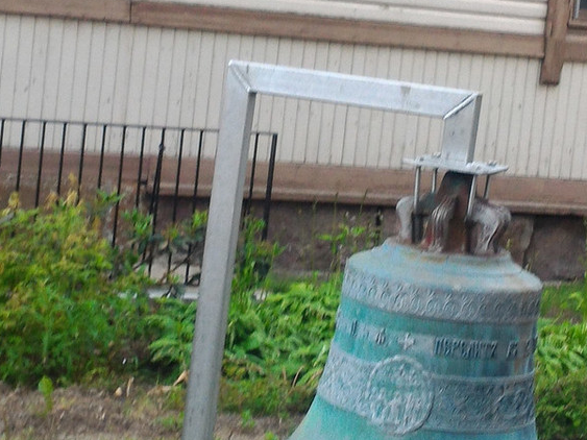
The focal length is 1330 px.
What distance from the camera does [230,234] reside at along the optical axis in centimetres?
287

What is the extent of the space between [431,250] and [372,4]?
7.29m

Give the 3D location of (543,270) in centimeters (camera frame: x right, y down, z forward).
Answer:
(191, 38, 1020)

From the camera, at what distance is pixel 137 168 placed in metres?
9.24

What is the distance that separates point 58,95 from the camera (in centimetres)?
890

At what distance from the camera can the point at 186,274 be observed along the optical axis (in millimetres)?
7668

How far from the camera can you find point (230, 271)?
2.94 metres

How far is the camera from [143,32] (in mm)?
9012

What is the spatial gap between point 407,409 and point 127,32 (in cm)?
679

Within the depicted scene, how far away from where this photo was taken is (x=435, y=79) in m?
9.65

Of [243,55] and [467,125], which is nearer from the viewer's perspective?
[467,125]

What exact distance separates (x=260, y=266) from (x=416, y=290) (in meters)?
4.91

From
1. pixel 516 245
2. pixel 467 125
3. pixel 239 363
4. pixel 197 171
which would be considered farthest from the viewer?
pixel 516 245

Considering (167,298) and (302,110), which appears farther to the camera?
(302,110)

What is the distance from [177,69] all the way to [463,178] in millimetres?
6962

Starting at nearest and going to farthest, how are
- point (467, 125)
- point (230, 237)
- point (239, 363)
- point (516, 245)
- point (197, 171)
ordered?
point (467, 125), point (230, 237), point (239, 363), point (197, 171), point (516, 245)

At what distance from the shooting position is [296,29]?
30.6ft

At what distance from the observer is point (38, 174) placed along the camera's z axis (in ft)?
28.1

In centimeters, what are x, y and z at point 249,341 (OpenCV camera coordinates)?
(-21, 58, 638)

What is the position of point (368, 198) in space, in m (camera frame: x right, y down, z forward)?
(0.54, -0.15, 9.59)

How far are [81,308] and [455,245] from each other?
3.78 metres

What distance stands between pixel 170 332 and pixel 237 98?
3563mm
